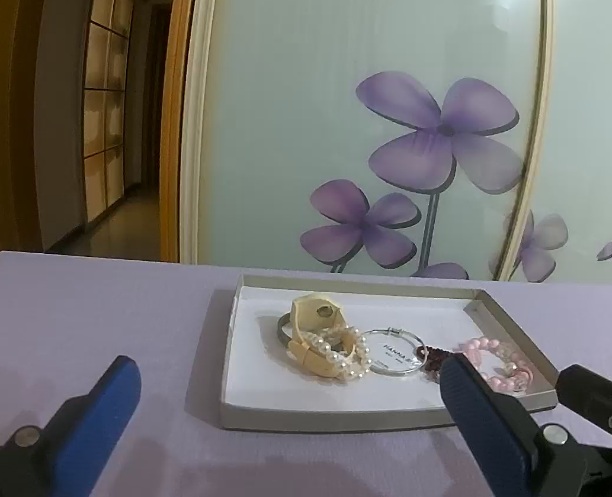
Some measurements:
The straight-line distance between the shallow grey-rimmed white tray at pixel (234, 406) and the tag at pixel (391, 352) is 16.9 cm.
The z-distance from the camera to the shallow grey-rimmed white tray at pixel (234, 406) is 21.1 cm.
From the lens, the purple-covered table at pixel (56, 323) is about 28.9 cm away.
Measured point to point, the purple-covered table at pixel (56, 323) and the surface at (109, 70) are 293.8 cm apart.
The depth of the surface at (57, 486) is 5.1 cm.
